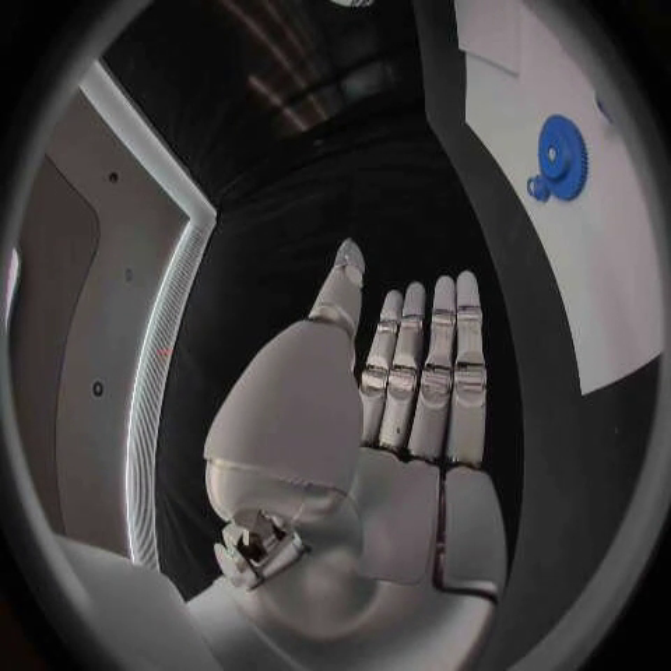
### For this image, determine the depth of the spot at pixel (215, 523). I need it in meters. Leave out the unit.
0.642

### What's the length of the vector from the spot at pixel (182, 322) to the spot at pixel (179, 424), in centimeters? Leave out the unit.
59.5

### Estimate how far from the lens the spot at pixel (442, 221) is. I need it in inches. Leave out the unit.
25.5

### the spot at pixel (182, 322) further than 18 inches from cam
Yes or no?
yes

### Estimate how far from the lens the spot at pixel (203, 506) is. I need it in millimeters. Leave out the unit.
688

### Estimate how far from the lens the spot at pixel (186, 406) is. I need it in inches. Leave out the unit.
35.1

